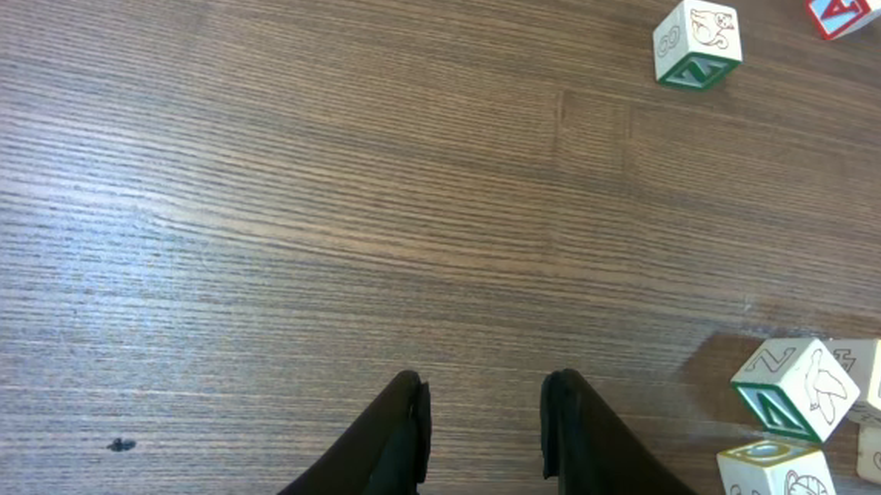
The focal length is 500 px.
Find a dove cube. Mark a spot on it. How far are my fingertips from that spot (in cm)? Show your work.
Where the fingertips would meet: at (488, 396), depth ≈ 9.5 cm
Dove cube: at (797, 389), depth ≈ 19.9 cm
Ahead = object depth - fingertip depth = 19.9 - 9.5 = 10.4 cm
Right of the fingertips ≈ 12.3 cm
Down from the fingertips ≈ 3.5 cm
Distance = √(ahead² + right² + down²) = √(10.4² + 12.3² + 3.5²) = 16.5 cm
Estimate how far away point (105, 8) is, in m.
0.202
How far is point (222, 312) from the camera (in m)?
0.183
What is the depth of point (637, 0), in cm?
27.3
